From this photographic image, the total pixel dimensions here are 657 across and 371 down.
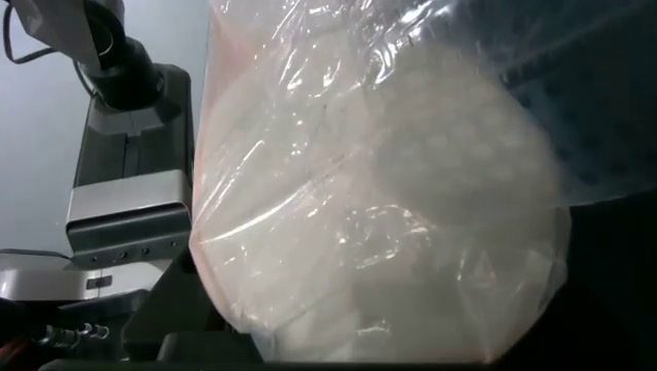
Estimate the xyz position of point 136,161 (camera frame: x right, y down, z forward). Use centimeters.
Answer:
(-23.6, -2.9, 41.7)

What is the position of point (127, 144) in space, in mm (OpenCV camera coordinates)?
(-259, -53, 436)

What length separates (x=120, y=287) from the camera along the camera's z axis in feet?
1.135

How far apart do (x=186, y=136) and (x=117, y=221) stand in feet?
0.431

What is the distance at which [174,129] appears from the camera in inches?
17.49

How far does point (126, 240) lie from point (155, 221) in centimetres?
4.1

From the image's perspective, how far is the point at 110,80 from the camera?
401mm

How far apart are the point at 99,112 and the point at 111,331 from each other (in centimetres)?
27.4

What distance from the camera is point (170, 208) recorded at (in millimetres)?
377

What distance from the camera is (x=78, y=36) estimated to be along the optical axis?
1.144ft

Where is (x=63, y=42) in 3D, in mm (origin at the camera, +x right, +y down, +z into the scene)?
(-271, -147, 348)

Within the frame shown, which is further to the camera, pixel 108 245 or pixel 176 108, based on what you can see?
pixel 176 108

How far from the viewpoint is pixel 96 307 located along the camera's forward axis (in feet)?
1.118

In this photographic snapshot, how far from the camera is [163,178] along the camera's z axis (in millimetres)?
390

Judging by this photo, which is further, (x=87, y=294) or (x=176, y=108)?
(x=176, y=108)

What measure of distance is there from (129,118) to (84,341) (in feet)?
0.863

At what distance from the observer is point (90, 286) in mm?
347

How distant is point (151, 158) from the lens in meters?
0.419

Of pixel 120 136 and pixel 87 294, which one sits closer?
pixel 87 294

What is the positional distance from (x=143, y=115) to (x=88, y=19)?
0.125 m

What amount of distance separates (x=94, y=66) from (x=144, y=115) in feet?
0.258
